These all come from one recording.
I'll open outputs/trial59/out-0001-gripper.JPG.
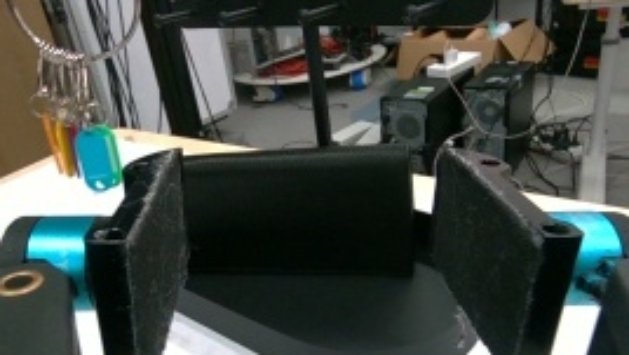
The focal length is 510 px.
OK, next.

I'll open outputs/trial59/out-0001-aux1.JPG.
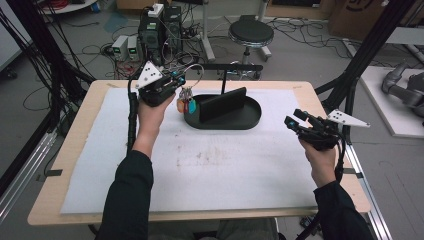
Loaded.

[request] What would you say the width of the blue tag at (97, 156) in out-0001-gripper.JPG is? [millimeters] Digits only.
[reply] 27
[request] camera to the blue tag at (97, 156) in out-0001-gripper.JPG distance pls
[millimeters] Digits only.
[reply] 381
